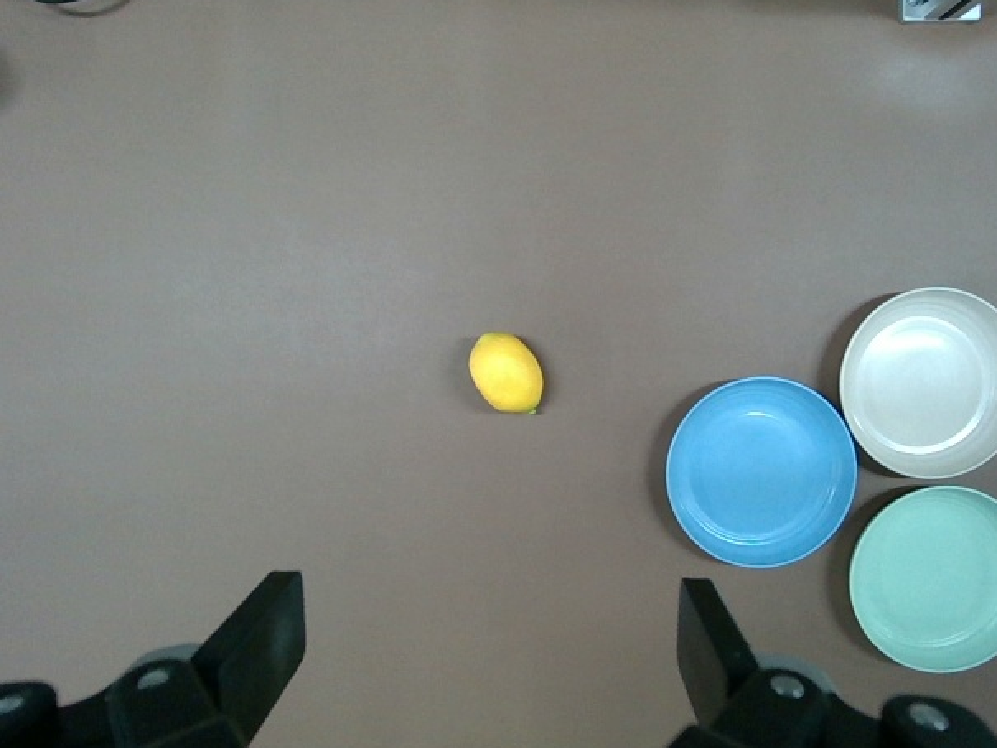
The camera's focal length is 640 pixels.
Work out how far the lemon is from the camera's viewpoint. In centimeters, please.

About 60.7 centimeters

In the wrist-mounted camera's frame, is an up or a down shift needed to point at the lemon?

Up

